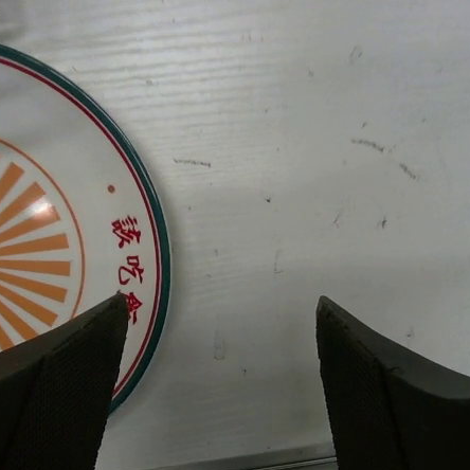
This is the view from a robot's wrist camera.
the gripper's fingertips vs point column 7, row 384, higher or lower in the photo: higher
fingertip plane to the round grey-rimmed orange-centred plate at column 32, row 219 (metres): 0.05
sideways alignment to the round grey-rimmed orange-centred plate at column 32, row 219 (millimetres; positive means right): -84
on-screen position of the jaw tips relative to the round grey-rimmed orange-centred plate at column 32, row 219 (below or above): below
